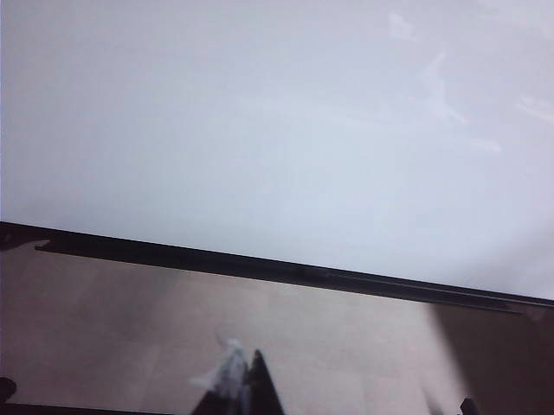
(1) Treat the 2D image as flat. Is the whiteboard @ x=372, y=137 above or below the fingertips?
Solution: The whiteboard @ x=372, y=137 appears above the fingertips in the 2D image.
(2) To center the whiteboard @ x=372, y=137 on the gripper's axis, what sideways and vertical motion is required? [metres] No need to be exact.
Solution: Go 0.10m to the right and 0.06m down.
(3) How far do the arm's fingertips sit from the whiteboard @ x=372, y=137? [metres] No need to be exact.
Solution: Close to 0.37m.
